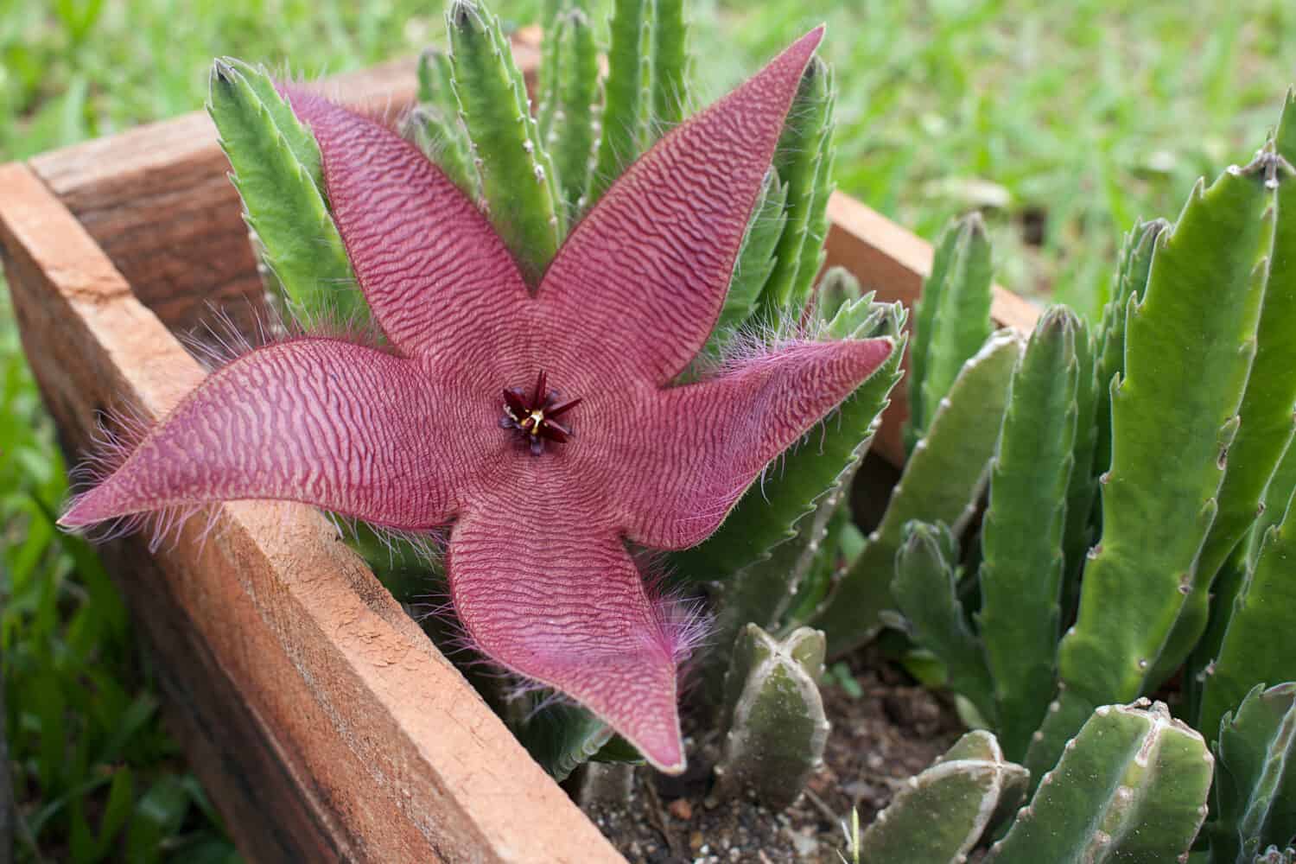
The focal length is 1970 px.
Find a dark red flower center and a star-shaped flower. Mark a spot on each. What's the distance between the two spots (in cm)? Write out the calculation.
Dark red flower center: pixel (536, 415), depth ≈ 51.5 cm
Star-shaped flower: pixel (508, 411), depth ≈ 51.9 cm
Offset in the image plane ≈ 0.8 cm
Depth offset = 51.9 - 51.5 = 0.4 cm
Straight-line distance = √(offset in the image plane² + depth offset²) = √(0.8² + 0.4²) = 0.9 cm
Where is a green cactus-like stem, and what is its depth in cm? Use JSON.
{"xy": [1172, 433], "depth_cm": 51.4}
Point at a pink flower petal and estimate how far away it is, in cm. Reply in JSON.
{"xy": [297, 441], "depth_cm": 46.7}
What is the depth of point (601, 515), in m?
0.501
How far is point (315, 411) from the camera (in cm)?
47.6
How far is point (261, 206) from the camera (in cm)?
52.8
